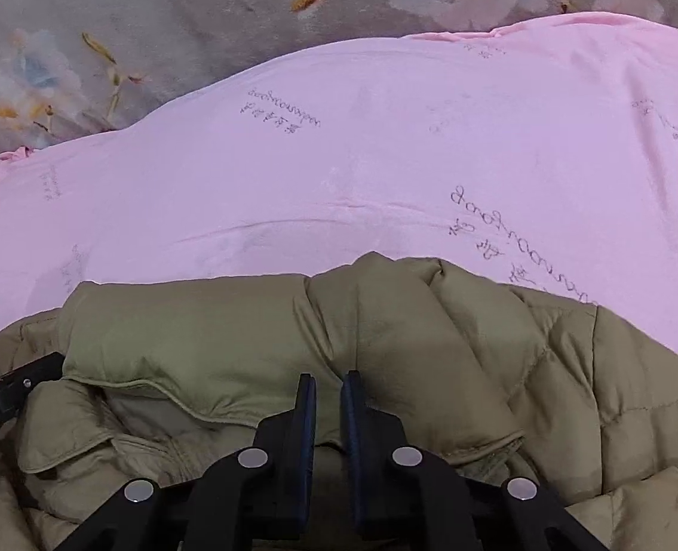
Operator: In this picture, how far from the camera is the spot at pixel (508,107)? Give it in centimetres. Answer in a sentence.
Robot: The spot at pixel (508,107) is at a depth of 23.1 cm.
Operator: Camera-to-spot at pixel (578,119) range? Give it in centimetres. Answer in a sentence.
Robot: Looking through the camera, the spot at pixel (578,119) is about 21.0 cm away.
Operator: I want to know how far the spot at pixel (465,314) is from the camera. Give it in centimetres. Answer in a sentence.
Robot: The picture puts the spot at pixel (465,314) at a depth of 11.2 cm.
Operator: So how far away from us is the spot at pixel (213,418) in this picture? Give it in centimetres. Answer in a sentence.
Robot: The spot at pixel (213,418) appears at a camera distance of 11.8 cm.
